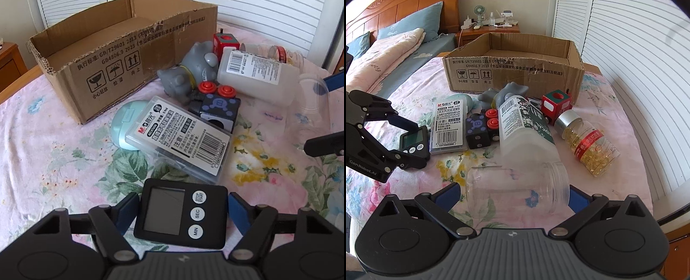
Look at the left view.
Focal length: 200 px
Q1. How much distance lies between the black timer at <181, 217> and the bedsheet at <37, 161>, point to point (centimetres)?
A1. approximately 17.2 cm

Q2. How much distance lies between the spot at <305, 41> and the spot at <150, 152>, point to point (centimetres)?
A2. approximately 51.3 cm

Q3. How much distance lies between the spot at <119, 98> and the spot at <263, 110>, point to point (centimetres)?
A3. approximately 17.4 cm

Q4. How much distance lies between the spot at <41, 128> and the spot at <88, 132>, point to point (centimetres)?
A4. approximately 7.7 cm

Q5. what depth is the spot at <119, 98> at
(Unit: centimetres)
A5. approximately 23.3 cm

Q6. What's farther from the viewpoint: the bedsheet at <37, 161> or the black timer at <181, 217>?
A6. the bedsheet

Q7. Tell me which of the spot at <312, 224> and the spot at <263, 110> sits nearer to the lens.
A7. the spot at <312, 224>

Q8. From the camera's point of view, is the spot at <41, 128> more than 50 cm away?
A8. nope

